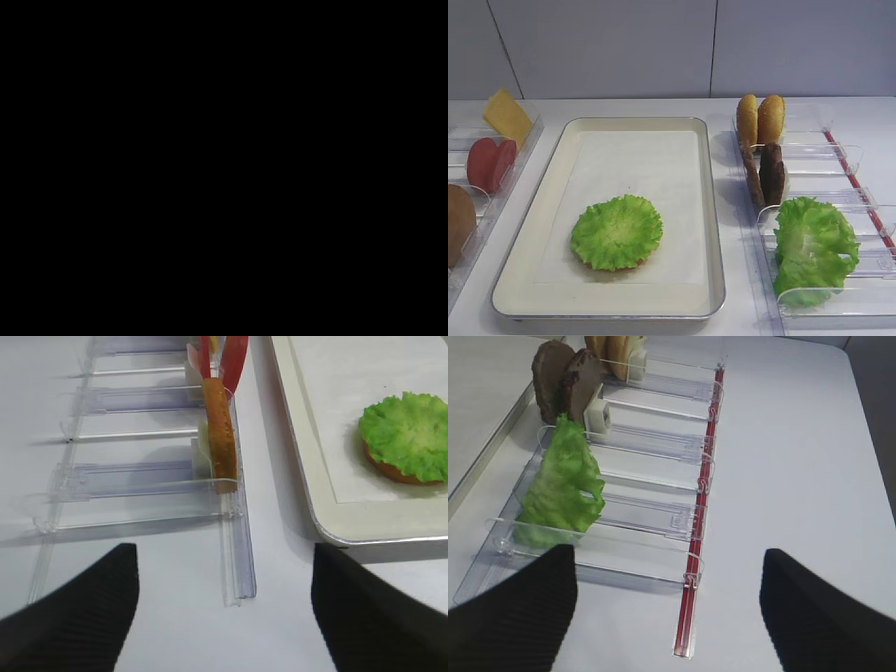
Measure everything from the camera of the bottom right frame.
### how much further does the gripper need to advance to be level with the red strip near 693,566
A. 33.5 centimeters
B. 16.2 centimeters
C. 7.8 centimeters
D. 3.8 centimeters
B.

### Where's the red strip near 693,566 relative to the claw, left or right?
A. right
B. left
A.

